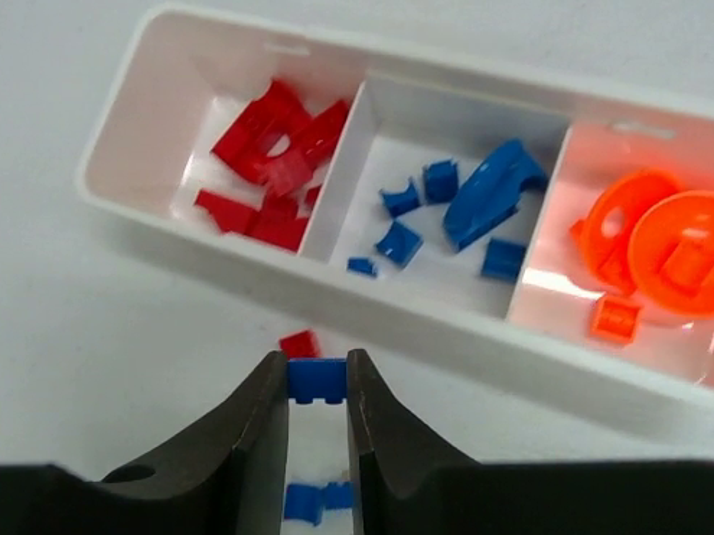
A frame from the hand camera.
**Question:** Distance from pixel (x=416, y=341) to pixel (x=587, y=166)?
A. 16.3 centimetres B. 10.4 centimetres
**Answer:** B.

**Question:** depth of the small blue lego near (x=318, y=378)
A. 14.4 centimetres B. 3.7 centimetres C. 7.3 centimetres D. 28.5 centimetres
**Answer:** A.

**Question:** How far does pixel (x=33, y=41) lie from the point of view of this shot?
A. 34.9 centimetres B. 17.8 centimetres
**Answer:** A.

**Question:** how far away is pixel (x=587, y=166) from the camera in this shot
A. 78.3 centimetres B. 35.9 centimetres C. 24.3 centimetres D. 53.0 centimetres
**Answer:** C.

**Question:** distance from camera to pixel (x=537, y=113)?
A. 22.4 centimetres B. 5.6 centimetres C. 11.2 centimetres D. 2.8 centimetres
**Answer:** A.

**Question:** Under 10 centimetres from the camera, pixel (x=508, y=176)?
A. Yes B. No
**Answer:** B.

